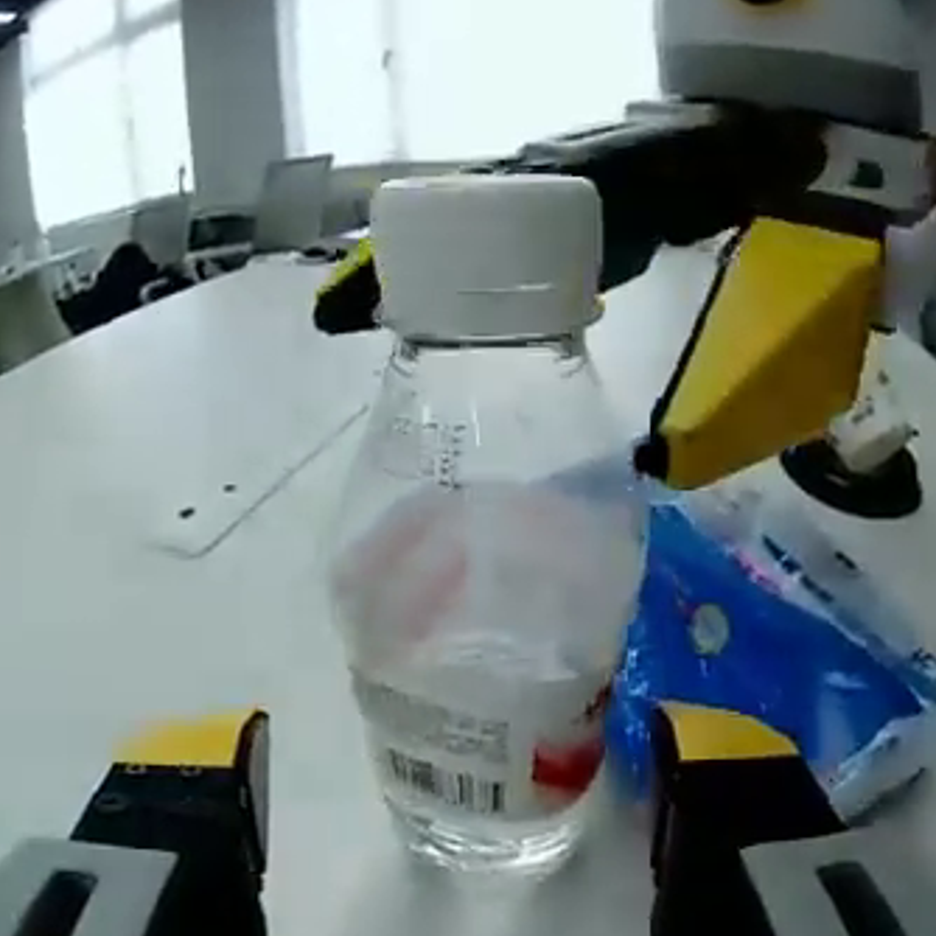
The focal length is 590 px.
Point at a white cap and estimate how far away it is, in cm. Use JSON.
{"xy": [489, 253], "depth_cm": 6.8}
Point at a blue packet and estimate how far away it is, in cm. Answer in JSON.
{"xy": [780, 643], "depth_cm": 16.6}
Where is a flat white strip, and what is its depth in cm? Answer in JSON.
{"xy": [259, 491], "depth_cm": 35.3}
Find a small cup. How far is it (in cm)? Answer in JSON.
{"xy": [867, 435], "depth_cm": 28.9}
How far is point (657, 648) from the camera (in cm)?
18.3
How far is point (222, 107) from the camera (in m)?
2.51
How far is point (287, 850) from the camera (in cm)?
15.7
